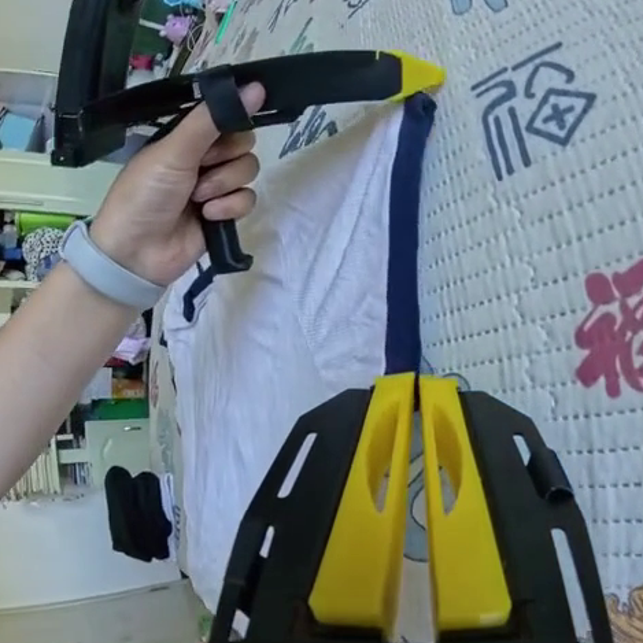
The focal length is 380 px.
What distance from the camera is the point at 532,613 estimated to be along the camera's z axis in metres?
0.04

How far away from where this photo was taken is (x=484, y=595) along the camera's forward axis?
5.0 cm

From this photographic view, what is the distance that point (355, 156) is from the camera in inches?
10.38

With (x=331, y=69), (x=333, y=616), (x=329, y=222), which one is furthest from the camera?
(x=329, y=222)

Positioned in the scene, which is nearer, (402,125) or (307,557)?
(307,557)

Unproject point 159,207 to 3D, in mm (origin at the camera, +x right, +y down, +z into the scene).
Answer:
(-88, -62, 201)

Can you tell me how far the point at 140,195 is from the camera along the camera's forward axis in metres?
0.19

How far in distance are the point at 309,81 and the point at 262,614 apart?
221mm

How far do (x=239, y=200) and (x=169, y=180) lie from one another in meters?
0.05

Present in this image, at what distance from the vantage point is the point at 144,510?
2.382 feet

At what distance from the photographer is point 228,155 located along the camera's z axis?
21.4cm

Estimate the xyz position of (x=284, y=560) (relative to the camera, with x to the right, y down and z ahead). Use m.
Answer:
(-0.009, 0.044, 0.064)

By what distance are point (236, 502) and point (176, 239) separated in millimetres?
302

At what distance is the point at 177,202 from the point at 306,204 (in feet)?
0.42

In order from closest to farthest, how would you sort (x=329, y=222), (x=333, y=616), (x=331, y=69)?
(x=333, y=616) → (x=331, y=69) → (x=329, y=222)

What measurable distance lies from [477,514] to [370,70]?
0.709ft

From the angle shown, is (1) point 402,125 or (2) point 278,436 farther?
(2) point 278,436

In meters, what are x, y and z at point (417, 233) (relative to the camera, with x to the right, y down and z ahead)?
(0.052, -0.051, 0.213)

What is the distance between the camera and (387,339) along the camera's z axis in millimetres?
211

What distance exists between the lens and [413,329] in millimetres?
207

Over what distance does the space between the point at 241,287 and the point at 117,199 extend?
0.22 meters

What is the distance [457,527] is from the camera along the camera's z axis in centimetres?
6.3
